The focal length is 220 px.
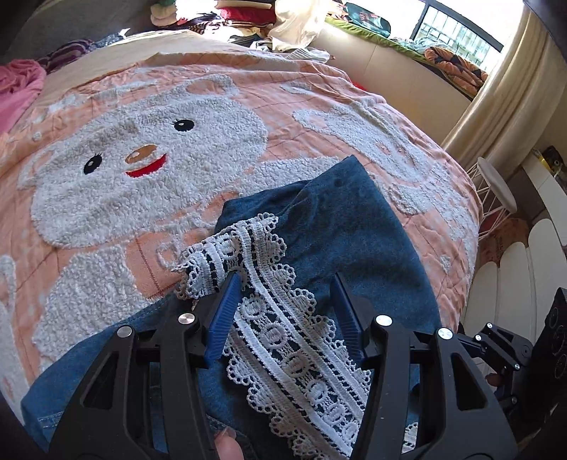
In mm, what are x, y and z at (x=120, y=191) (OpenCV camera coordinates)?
(-138, -29, 147)

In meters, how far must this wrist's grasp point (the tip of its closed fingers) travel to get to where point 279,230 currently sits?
0.032

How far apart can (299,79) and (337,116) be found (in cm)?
13.6

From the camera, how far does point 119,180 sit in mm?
153

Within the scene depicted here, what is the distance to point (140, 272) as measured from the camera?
121 mm

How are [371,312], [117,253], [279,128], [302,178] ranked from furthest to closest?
[279,128]
[302,178]
[117,253]
[371,312]

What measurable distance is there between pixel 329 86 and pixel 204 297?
0.452 meters

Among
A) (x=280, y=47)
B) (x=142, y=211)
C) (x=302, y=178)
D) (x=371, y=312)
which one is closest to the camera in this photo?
(x=371, y=312)

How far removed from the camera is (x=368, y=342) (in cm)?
6.6

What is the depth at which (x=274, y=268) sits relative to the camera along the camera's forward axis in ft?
0.409

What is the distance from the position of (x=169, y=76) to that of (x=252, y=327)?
0.453 meters

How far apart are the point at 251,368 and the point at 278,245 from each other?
71 mm

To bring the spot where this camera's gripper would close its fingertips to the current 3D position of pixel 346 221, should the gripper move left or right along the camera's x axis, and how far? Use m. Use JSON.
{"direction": "right", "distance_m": 0.043}

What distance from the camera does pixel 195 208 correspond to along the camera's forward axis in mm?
158

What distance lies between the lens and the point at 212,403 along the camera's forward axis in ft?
0.261

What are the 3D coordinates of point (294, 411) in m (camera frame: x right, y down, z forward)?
(0.006, 0.095, 0.081)

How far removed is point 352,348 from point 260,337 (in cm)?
5.0

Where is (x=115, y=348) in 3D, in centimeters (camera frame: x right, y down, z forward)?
(-5.9, 4.3, 5.0)

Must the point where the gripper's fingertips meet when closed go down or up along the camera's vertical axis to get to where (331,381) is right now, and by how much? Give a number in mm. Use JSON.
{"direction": "down", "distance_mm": 48}

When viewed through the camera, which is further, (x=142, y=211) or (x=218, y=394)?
(x=142, y=211)

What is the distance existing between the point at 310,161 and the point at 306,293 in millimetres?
148

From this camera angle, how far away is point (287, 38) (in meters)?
1.158

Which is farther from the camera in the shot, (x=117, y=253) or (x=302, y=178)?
(x=302, y=178)

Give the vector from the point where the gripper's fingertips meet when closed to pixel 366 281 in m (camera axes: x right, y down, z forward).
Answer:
(0.055, 0.002, 0.003)

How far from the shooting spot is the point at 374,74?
1.238 meters

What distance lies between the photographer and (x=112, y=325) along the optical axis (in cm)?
9.5
